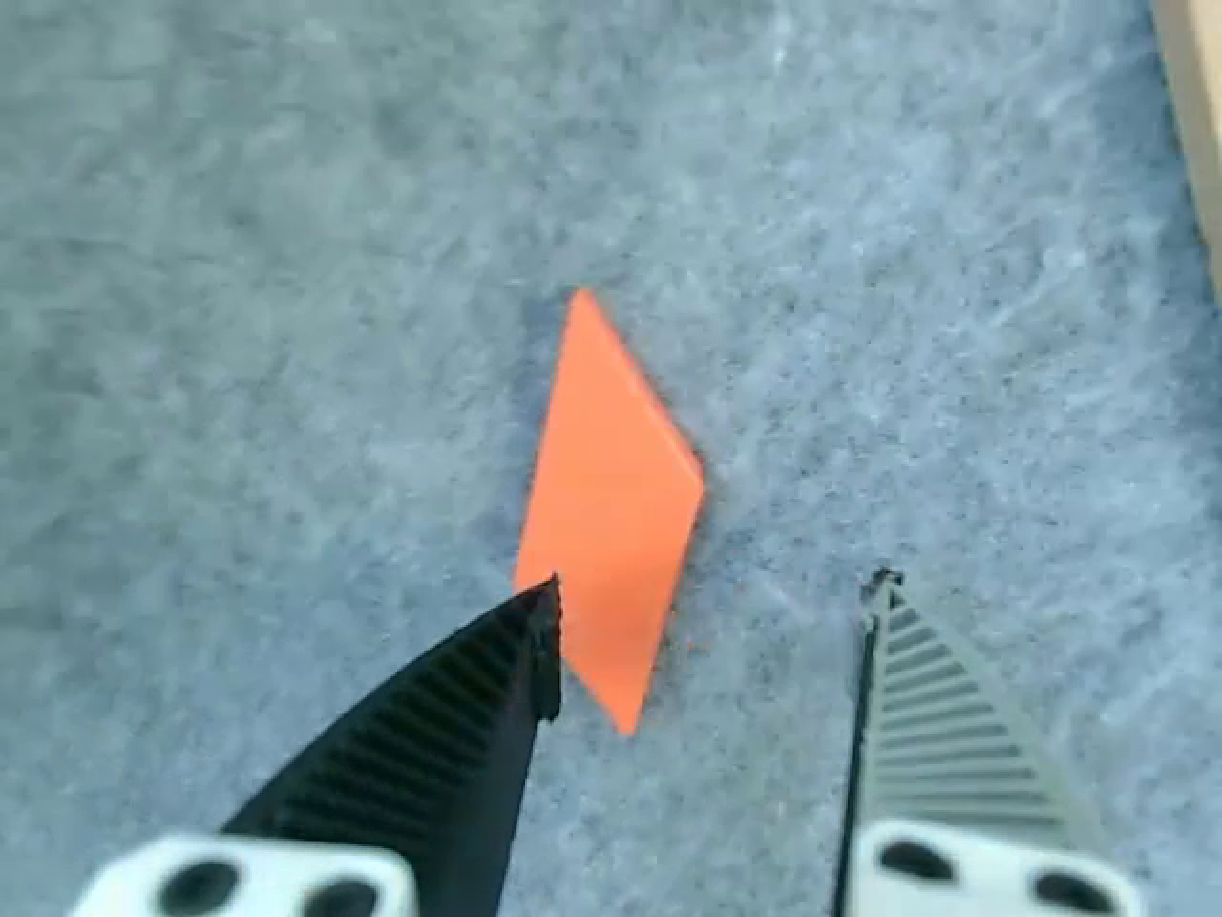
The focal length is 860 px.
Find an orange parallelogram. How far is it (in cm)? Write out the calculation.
Pixel: (611, 505)
Edges: (530, 496), (693, 529)
Size in the image = sqrt((693 - 530)^2 + (529 - 496)^2) = 166 px
Real size ≈ 2.5 cm
Distance from the camera = focal length * real size / size in the image = 860 * 2.5 / 166 = 13.0 cm
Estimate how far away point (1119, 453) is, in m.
0.134
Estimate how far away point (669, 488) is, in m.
0.130
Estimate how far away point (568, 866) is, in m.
0.171
